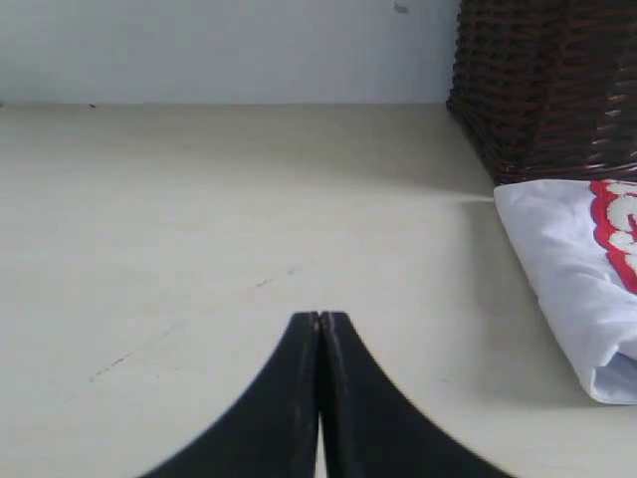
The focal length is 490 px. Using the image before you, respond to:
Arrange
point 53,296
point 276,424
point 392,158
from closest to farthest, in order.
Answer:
point 276,424 < point 53,296 < point 392,158

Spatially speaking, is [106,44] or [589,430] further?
[106,44]

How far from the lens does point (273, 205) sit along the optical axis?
47.0cm

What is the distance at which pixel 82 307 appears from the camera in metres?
0.358

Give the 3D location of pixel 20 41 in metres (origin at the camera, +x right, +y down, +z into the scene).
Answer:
(-0.366, -0.217, 0.611)

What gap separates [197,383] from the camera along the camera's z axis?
306 mm

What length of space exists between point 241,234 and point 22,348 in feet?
0.590

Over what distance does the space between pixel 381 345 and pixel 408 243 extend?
0.383 ft

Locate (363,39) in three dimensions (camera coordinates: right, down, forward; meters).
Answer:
(0.060, -0.226, 0.626)

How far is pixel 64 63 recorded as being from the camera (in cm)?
62.9

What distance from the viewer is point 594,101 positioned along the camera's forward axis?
0.423 meters

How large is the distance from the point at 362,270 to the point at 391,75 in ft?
1.165

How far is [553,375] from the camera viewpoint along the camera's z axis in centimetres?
31.3

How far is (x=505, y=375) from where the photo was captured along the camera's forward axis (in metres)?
0.313

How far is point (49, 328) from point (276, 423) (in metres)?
0.328

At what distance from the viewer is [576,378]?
0.311 metres

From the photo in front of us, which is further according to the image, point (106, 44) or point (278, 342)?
point (106, 44)

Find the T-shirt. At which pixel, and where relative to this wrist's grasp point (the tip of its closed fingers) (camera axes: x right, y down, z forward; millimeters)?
(577, 278), offset (172, 9, 210)
